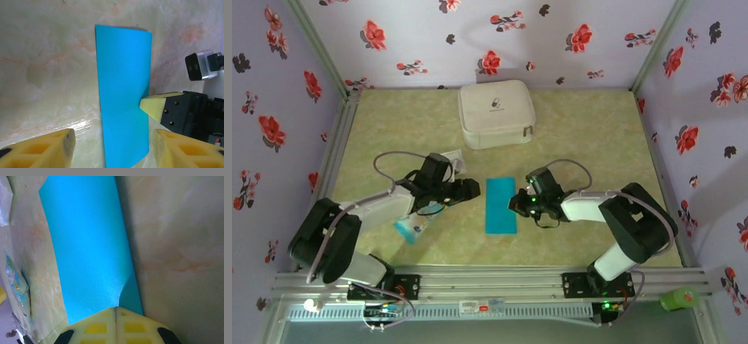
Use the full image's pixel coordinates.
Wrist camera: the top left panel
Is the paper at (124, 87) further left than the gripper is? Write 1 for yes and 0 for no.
0
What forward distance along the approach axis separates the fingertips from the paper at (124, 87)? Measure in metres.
0.09
